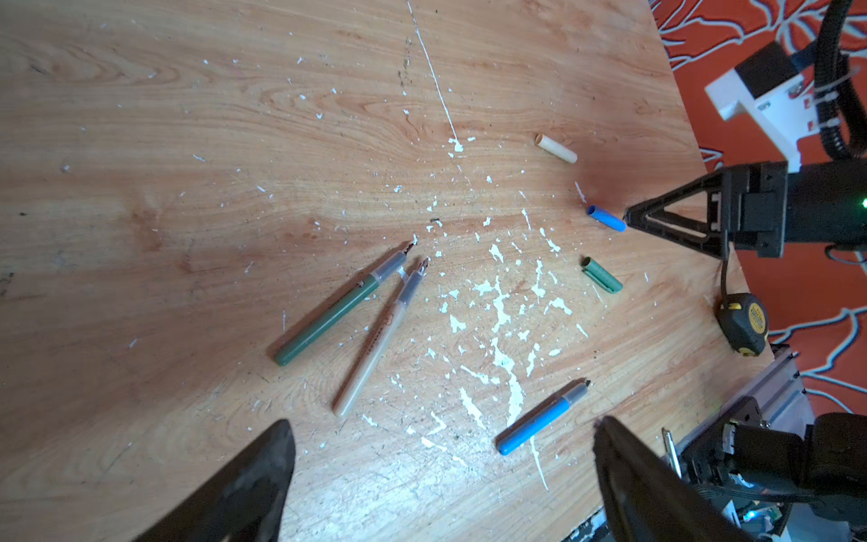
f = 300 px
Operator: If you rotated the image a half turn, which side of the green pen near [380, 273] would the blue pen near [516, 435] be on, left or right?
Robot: left
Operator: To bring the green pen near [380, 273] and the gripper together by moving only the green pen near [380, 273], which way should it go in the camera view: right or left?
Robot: right
